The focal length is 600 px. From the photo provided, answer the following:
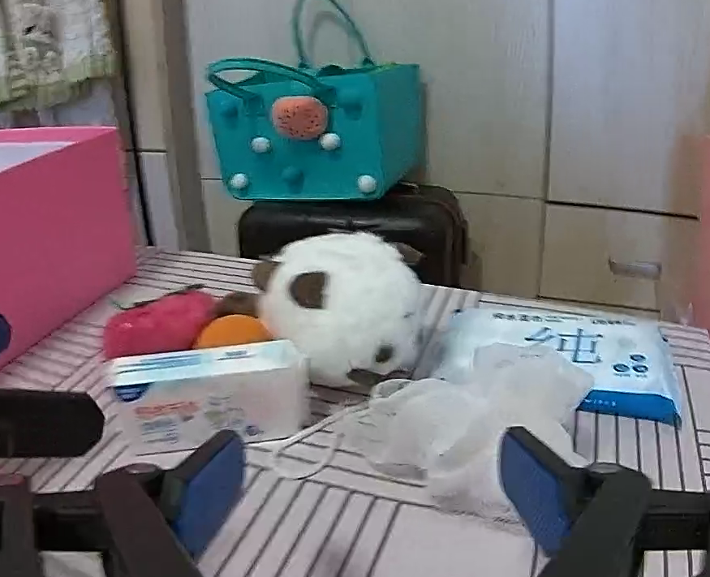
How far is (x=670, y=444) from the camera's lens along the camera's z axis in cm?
24.7

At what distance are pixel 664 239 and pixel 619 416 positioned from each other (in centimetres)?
85.6

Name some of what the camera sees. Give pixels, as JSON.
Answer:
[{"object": "white mesh puff", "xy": [462, 415]}]

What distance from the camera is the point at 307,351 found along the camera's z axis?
0.841 feet

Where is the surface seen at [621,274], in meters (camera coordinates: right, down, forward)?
(0.493, -0.028, 1.046)

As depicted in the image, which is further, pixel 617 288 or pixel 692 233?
pixel 617 288

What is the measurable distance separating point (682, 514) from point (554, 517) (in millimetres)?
24

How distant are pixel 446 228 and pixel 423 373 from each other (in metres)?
0.652

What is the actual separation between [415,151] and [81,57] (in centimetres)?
78.8

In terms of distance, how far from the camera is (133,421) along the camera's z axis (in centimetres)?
24.5

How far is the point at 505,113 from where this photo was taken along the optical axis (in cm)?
100.1

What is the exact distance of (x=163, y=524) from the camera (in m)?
0.076

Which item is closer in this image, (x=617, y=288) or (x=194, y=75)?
(x=617, y=288)

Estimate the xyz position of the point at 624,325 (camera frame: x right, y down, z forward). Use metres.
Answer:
(0.149, 0.020, 0.312)

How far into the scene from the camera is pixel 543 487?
0.103m

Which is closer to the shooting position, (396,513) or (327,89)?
(396,513)

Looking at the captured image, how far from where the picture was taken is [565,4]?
0.886 meters

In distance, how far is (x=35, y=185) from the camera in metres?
0.325
